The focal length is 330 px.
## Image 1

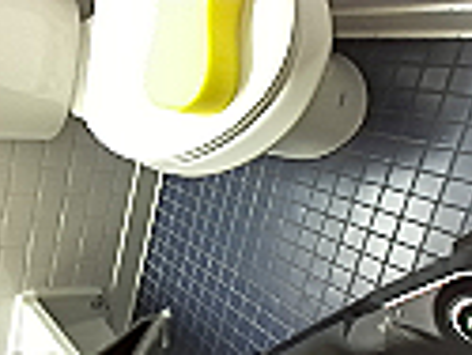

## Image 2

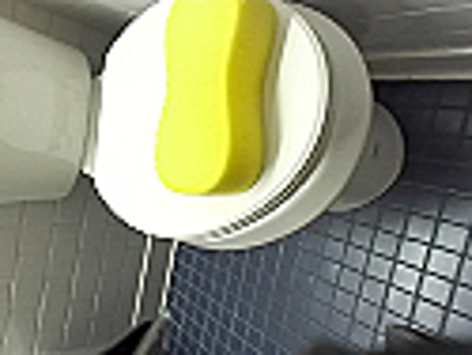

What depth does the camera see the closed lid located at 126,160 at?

Approximately 56.4 cm.

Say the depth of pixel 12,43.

59.4 cm or so.

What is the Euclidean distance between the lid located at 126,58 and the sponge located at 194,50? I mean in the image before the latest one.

That's roughly 24.8 cm.

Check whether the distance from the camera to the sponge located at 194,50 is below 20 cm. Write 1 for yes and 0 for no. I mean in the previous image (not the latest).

0

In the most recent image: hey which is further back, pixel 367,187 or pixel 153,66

Pixel 367,187, I'd say.

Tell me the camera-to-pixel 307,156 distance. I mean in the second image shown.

About 33.6 cm.

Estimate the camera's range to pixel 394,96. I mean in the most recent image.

I'd estimate 70.5 cm.

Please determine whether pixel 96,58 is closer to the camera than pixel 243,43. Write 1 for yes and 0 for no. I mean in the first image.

0

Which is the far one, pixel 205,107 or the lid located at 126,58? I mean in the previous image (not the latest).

The lid located at 126,58, I'd say.

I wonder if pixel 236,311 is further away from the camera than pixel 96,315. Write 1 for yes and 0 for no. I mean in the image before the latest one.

0

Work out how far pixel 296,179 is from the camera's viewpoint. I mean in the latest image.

Approximately 35.1 cm.

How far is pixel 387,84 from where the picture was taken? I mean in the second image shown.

Somewhere near 71.7 cm.

